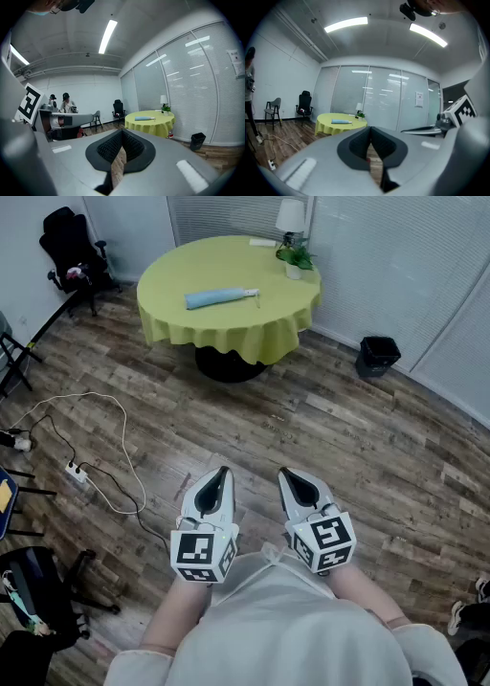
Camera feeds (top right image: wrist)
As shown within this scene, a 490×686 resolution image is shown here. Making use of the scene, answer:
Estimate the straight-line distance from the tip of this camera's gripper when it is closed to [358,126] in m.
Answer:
0.836

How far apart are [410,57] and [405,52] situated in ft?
0.979

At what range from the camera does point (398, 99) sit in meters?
1.587

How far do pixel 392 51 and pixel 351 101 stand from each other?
93.51 inches

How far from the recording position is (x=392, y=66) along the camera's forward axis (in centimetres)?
173.9

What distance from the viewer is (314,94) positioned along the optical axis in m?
1.851

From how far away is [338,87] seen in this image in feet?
5.873

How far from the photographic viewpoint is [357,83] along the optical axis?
1753 mm

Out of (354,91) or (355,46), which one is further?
(355,46)

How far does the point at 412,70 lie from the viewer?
1.667 metres

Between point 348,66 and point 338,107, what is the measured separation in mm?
1452

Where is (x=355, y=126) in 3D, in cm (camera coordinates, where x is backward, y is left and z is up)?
(-81.7, 20.6, -44.0)

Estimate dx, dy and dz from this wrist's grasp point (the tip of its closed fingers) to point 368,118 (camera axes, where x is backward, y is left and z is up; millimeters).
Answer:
(-1474, 11, -535)

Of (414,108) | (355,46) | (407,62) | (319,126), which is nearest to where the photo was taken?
(319,126)

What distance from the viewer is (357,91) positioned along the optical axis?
1.715 meters

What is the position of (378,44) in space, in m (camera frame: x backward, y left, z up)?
(-1.889, -0.410, 2.207)

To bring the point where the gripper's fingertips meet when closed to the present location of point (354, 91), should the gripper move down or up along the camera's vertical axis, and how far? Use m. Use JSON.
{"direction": "up", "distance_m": 0.229}

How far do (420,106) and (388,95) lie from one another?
3.808 feet

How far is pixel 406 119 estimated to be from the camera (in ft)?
4.863

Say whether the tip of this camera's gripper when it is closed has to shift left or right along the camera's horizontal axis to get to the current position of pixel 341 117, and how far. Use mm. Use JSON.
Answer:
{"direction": "left", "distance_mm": 580}

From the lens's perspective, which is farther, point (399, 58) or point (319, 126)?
point (399, 58)

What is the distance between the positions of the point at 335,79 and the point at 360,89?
40.53 inches

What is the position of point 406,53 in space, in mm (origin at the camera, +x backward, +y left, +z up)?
(-1759, -1538, 1798)

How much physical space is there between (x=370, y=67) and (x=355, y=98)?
3.700 ft

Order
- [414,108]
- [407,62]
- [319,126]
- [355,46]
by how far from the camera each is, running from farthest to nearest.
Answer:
[355,46]
[407,62]
[414,108]
[319,126]

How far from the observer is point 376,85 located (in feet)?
5.563

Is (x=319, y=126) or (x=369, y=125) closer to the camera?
(x=319, y=126)
